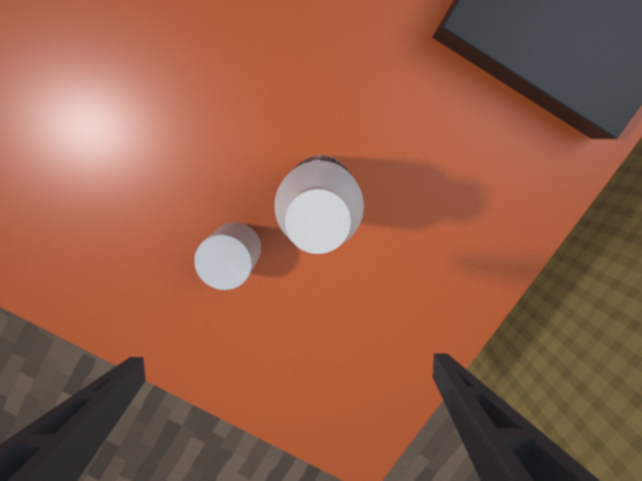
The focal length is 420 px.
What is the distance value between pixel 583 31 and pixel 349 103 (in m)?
0.159

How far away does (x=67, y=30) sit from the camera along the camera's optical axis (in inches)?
12.03

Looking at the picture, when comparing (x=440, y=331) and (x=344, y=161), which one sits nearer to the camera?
(x=344, y=161)

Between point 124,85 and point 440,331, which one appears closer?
point 124,85

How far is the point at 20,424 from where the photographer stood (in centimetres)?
129.2

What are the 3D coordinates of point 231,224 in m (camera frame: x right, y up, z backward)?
(-0.070, 0.012, -0.328)

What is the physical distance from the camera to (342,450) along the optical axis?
1.272ft

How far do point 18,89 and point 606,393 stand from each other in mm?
770

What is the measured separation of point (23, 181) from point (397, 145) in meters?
0.295

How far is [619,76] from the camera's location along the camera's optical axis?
0.923ft

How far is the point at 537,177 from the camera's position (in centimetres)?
32.7

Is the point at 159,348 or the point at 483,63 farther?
the point at 159,348

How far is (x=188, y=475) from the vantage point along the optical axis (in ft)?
4.367

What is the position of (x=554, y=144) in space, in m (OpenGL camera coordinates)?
(0.178, 0.073, -0.321)

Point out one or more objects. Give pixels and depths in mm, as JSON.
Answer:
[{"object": "cylinder", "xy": [228, 256], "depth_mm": 297}, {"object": "bottle", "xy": [319, 205], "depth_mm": 191}]

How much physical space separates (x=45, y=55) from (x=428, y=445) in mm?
1360

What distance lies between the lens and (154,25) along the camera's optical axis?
0.304m

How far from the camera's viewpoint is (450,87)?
0.312 m
